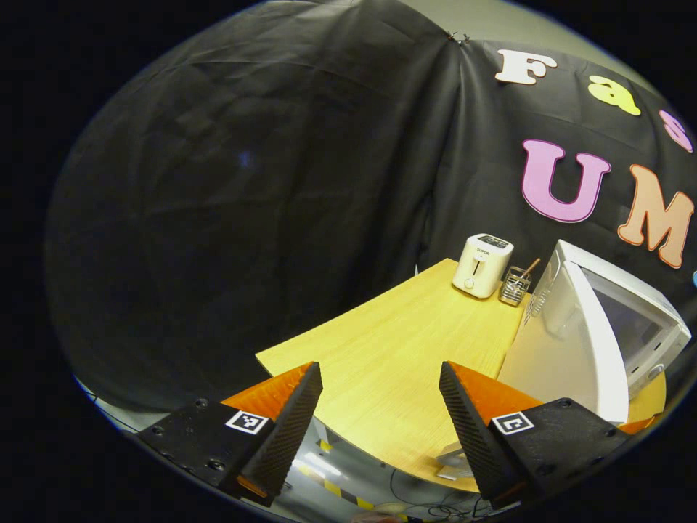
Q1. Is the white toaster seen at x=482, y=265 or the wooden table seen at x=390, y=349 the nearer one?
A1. The wooden table is closer to the camera.

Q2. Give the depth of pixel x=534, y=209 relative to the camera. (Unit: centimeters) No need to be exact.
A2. 58 cm.

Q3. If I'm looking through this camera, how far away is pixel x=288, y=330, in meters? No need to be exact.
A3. It's 0.64 m away.

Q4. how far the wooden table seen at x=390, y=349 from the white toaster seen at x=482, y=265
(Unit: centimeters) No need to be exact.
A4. roughly 36 cm

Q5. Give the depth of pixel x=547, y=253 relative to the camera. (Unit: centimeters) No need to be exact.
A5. It's roughly 57 cm from the lens.

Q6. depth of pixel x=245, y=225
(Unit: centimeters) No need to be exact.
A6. Around 45 cm.

